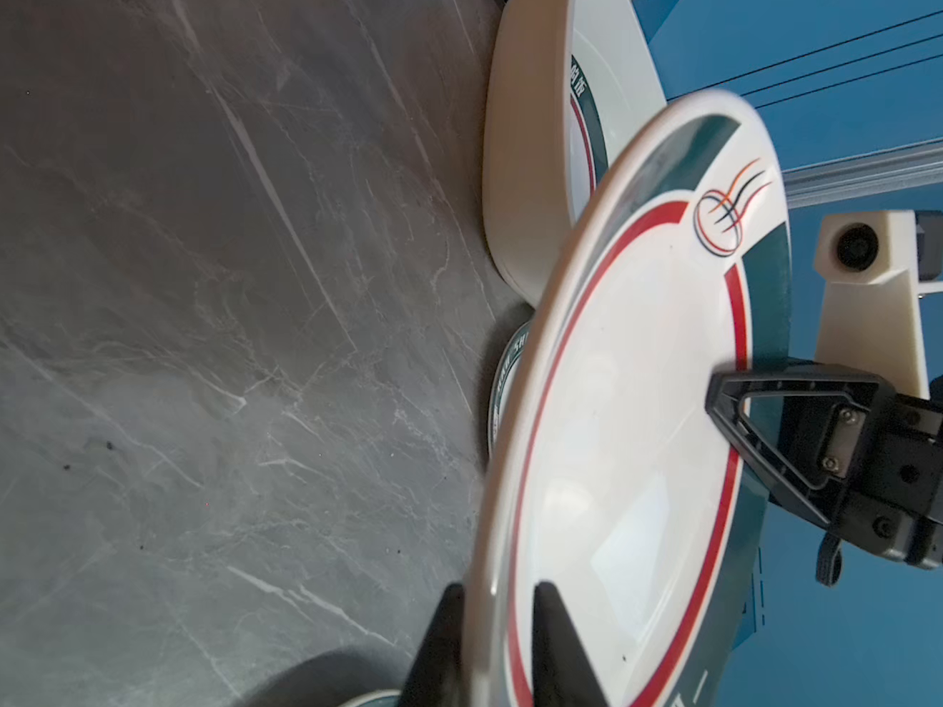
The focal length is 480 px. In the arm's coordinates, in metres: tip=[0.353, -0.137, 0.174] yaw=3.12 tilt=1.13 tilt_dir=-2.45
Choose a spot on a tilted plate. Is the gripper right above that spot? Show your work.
Tilted plate: at (635, 436)
Spot straight below the gripper: (121, 526)
Offset right in the picture ≈ 0.075 m
Offset up in the picture ≈ 0.031 m
Picture right, in the arm's axes = (cos(yaw), sin(yaw)) = (cos(3.12), sin(3.12)) = (-1.000, 0.022)
Picture up, in the arm's axes = (-sin(yaw), cos(yaw)) = (-0.022, -1.000)
Move = offset right × picture right + offset up × picture up = 0.075 × (-1.000, 0.022) + 0.031 × (-0.022, -1.000) = (-0.076, -0.029) m
New position = tip + move = (0.353, -0.137) + (-0.076, -0.029) = (0.277, -0.166) m
Distance to move = √((-0.076)² + (-0.029)²) = 0.081 m
Lined up (within 0.02 m)? 0.081 ≥ 0.02, so no
